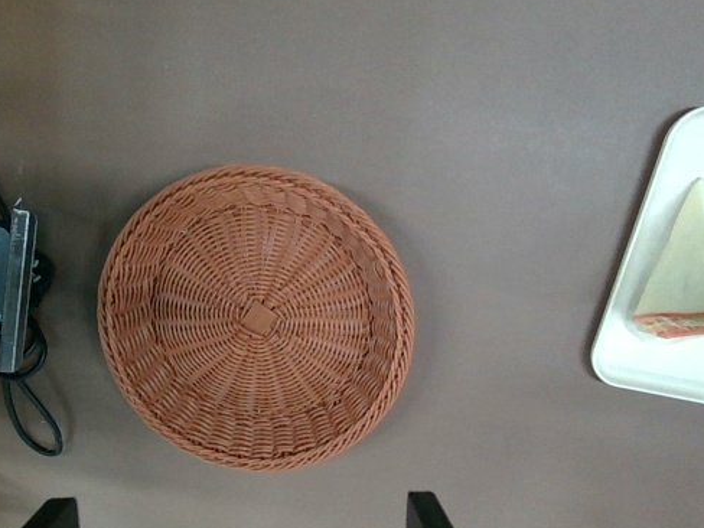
1. Estimate how far from the lens the basket at (256, 320) is. (Unit: mm) Roughly is fine. Write numbers in words.
Five hundred forty-eight millimetres
2. How wide must the gripper open to fit around the basket at (256, 320)? (Unit: mm) Roughly is fine. Write numbers in words.
Two hundred eighty-nine millimetres
